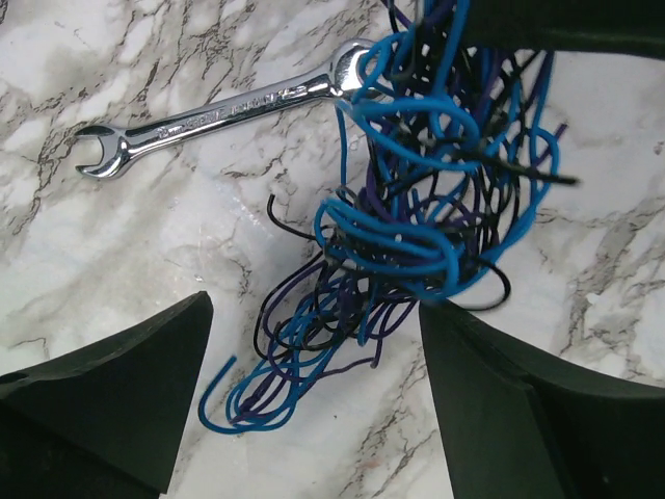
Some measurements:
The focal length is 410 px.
Are the gripper and the silver wrench aligned to within 1 cm? No
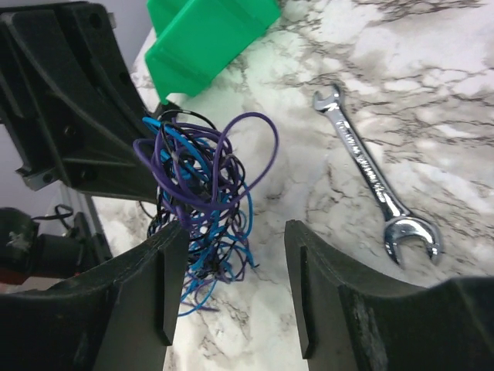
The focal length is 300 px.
Are the gripper and the green plastic bin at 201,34 aligned to within 2 cm? No
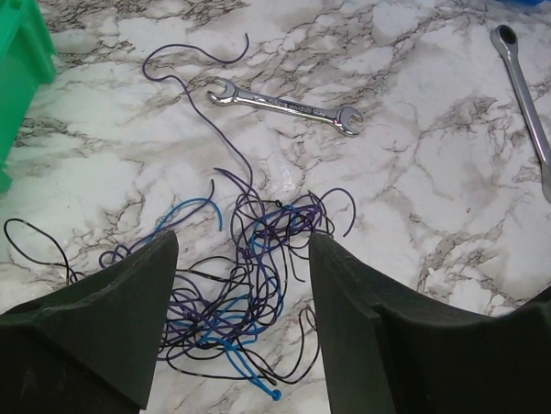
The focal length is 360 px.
Are the gripper and the silver open-end wrench at 338,117 aligned to within 5 cm? No
